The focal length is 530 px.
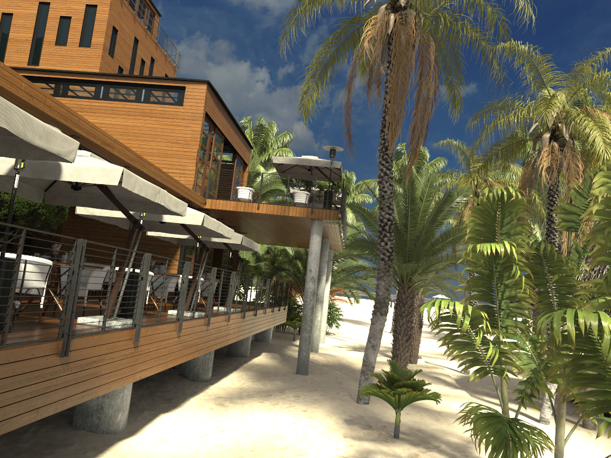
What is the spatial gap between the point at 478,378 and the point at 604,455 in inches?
247

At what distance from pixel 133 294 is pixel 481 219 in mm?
5476

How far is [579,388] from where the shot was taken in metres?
4.33

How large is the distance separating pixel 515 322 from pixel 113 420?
6043mm

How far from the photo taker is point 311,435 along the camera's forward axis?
9.24 meters

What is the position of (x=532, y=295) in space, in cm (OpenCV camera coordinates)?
(269, 91, 626)

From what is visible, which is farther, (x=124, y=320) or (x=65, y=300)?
(x=124, y=320)

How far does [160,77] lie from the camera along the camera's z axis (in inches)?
677

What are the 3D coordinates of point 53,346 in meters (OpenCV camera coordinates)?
(-2.37, 1.20, 4.99)

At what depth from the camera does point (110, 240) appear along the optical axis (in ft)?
54.7

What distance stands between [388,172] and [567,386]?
919 centimetres

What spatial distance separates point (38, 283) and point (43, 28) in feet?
83.2

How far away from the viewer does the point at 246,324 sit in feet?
47.0

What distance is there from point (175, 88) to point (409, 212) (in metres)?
8.74

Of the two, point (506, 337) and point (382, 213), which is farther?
point (382, 213)

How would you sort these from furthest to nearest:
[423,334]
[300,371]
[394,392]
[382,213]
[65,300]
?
[423,334] → [300,371] → [382,213] → [394,392] → [65,300]

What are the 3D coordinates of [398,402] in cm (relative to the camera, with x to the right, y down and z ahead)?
(172, 339, 974)

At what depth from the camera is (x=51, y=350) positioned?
16.3ft

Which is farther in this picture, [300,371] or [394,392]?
[300,371]

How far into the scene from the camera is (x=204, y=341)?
406 inches

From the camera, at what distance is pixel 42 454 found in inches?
273

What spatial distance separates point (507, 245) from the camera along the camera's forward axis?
5737 millimetres

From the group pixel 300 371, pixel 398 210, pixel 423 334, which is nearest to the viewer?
pixel 398 210
